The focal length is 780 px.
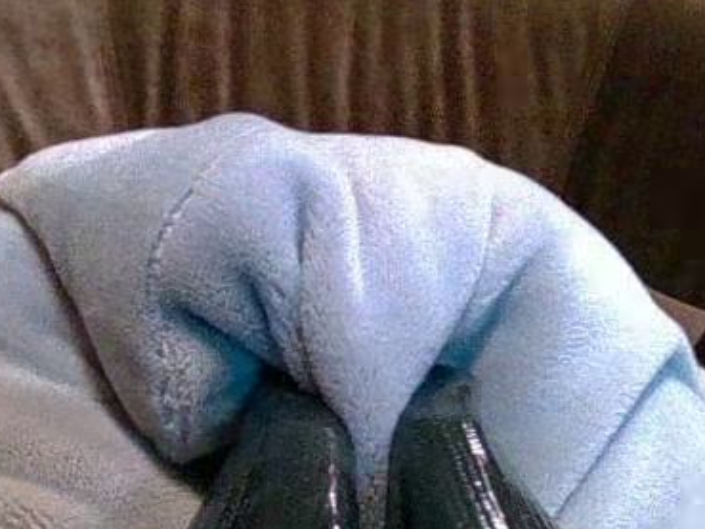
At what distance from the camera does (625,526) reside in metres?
0.10

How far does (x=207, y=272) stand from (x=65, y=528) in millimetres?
41

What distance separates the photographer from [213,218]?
0.294 ft

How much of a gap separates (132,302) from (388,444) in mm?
35

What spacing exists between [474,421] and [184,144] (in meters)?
0.05

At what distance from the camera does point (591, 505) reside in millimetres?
99

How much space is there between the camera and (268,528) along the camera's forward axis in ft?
0.21

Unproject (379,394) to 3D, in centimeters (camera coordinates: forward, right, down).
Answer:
(8.3, 0.3, 1.4)

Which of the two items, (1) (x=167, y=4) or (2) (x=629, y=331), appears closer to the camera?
(2) (x=629, y=331)

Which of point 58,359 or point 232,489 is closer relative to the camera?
point 232,489

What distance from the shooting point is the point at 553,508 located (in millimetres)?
96

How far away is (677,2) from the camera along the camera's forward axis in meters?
0.68

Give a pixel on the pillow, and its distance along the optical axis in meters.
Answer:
[304, 262], 0.087 meters

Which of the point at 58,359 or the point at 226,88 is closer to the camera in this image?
the point at 58,359

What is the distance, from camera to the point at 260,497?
68 millimetres

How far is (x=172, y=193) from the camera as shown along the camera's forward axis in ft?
0.31

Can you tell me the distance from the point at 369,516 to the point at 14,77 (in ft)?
1.75

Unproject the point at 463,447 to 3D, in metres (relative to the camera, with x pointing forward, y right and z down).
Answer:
(0.073, 0.010, 0.017)
